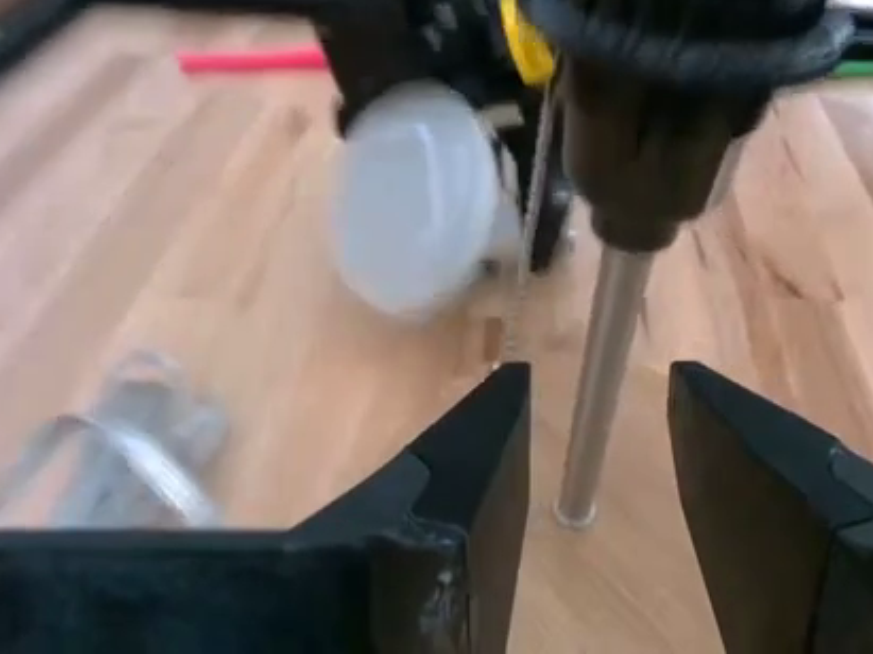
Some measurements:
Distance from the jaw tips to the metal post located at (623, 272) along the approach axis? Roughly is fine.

7 cm

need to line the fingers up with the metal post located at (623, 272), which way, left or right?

right

